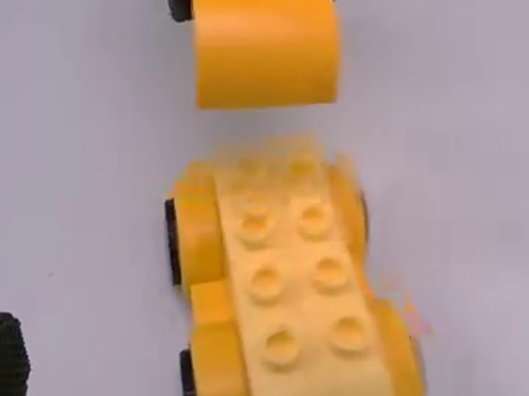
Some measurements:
In the gripper's frame, the yellow-orange block sits relative to its pointing line, up or down, at 3.7 cm up.
The left/right displacement of the yellow-orange block relative to the tool tip is 0.6 cm left.
The distance between the lens and the yellow-orange block is 12.1 cm.
